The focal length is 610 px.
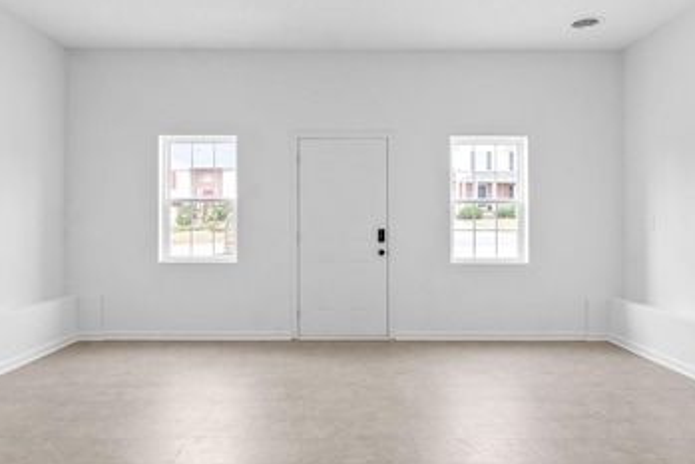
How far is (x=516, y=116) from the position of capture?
585cm

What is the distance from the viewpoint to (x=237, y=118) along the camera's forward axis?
5.84 meters

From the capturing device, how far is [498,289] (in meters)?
5.89

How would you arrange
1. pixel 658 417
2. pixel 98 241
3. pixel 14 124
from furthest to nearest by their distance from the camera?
pixel 98 241
pixel 14 124
pixel 658 417

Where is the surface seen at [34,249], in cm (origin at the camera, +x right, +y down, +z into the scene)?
(-272, 14, 531)

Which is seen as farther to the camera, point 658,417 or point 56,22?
point 56,22

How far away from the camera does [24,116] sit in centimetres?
510

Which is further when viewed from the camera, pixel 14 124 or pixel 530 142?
pixel 530 142

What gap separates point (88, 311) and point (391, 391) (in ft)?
10.7

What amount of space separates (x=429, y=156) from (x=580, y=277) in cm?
187

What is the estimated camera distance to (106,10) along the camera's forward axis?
472 cm

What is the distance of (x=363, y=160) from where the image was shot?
5869 millimetres

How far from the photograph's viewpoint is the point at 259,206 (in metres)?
5.87

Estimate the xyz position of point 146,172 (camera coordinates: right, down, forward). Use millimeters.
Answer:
(-1938, -586, 5831)

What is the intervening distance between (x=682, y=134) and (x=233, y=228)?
4.02 m

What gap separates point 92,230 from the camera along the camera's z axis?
5837mm

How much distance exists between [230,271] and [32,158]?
2.00 m

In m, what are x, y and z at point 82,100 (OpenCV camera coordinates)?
(-2.55, -1.28, 5.80)

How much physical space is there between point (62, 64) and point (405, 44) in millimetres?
3276

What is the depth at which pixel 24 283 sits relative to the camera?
5174mm

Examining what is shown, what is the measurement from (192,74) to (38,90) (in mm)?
1347

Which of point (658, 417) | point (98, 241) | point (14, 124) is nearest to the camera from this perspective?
point (658, 417)

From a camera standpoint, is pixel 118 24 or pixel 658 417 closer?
pixel 658 417
